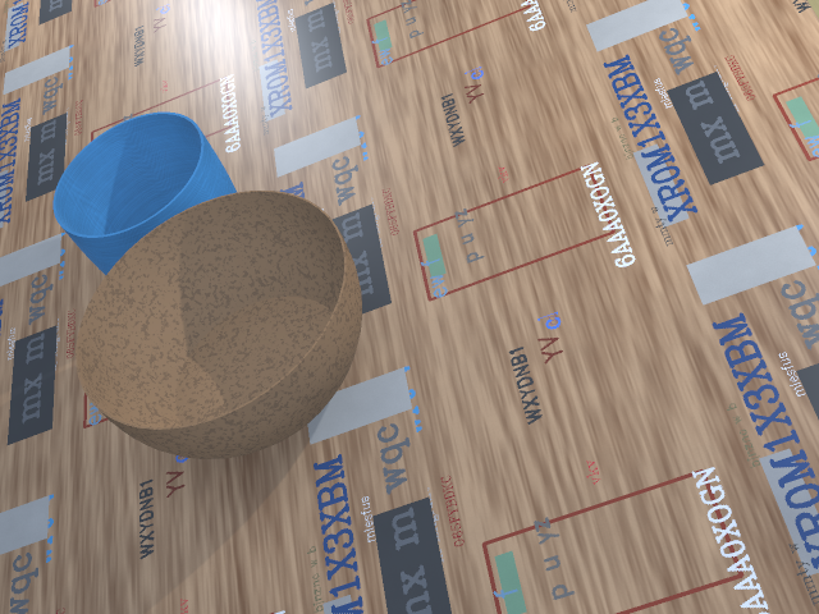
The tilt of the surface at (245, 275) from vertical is 35 deg.
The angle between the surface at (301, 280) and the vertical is 41 deg.
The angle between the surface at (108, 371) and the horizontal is 76 deg.
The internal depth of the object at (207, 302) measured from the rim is 68 mm.
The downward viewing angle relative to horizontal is 46 deg.
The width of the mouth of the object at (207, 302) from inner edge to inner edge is 166 mm.
